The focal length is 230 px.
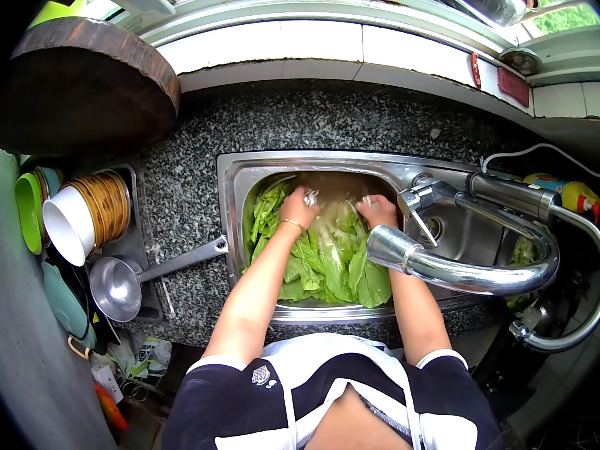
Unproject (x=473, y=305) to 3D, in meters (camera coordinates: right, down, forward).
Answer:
(0.473, 0.219, 0.476)

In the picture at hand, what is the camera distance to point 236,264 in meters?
0.464

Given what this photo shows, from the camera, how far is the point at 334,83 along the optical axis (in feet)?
0.995

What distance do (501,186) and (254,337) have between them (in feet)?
1.643

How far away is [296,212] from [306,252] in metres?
0.101

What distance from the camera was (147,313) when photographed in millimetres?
470

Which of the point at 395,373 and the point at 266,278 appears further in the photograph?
the point at 266,278

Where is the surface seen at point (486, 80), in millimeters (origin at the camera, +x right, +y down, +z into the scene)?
(266, -219, 204)

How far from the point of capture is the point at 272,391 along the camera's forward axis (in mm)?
197

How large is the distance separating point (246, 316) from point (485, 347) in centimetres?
104.4

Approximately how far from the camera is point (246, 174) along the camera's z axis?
16.70 inches

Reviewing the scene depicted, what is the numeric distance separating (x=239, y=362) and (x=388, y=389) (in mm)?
184

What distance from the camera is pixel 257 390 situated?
7.83 inches

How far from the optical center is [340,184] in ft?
1.715

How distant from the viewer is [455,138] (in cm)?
36.8

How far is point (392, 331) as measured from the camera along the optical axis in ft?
1.632

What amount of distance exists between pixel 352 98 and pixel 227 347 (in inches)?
17.61

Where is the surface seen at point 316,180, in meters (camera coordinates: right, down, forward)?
(0.037, -0.101, 0.519)

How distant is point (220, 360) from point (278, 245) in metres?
0.228
